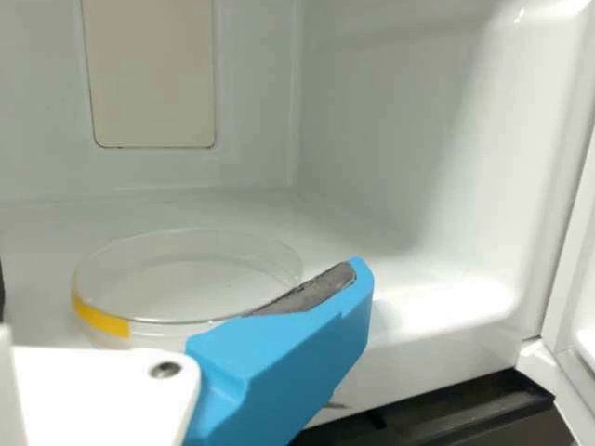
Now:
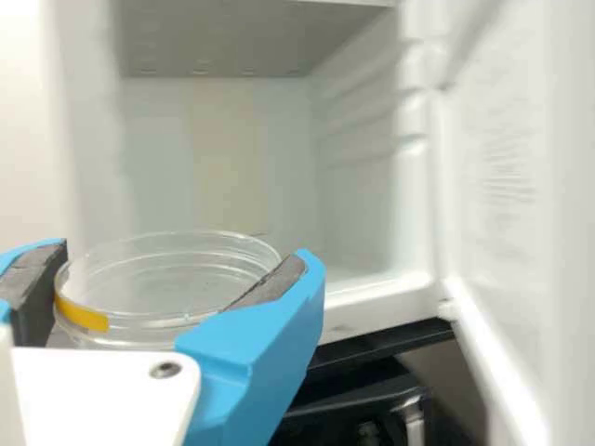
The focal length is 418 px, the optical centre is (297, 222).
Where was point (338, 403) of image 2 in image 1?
out of view
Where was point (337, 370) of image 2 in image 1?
out of view
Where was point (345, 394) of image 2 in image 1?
out of view
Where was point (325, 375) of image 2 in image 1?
out of view
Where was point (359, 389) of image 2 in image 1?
out of view
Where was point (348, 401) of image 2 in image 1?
out of view
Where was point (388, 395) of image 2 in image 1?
out of view
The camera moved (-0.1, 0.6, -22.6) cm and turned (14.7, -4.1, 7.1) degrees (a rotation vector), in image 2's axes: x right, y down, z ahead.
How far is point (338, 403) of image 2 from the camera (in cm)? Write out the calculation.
In image 1: out of view, so can't triangulate
Depth by eye ≈ 33.1 cm
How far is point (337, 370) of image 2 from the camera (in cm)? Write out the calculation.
In image 1: out of view, so can't triangulate
Depth by eye ≈ 35.1 cm
